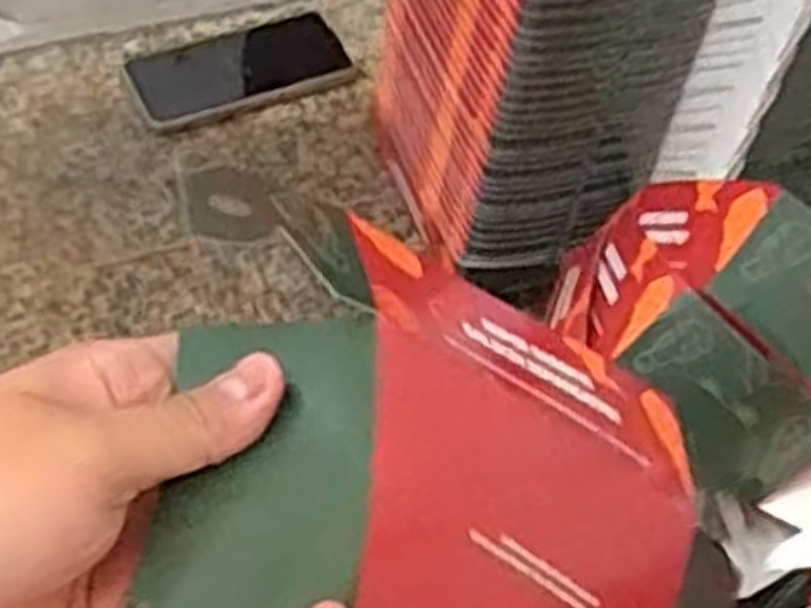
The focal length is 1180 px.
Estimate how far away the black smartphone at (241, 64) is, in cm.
91.5
